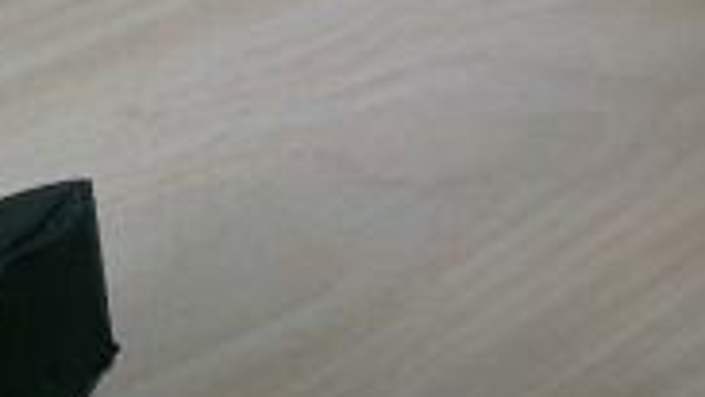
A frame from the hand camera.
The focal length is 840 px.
depth of the spot at pixel x=383, y=82
a. 0.036 m b. 0.304 m c. 0.149 m d. 0.073 m
=> c.
Quick one: depth of the spot at pixel x=171, y=302?
a. 0.136 m b. 0.029 m c. 0.063 m
=> a.
In this picture, how far from the camera is the spot at pixel x=522, y=159?
a. 0.144 m b. 0.080 m c. 0.260 m
=> a.
